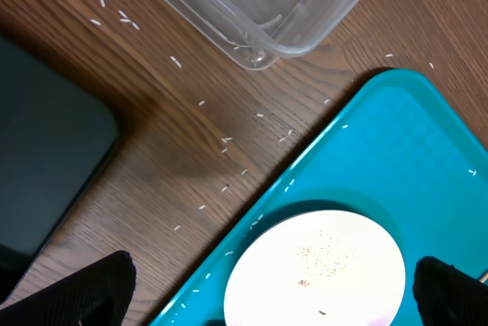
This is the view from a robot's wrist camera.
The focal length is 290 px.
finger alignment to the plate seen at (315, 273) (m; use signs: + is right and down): 0.04, 0.16
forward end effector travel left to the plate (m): 0.15
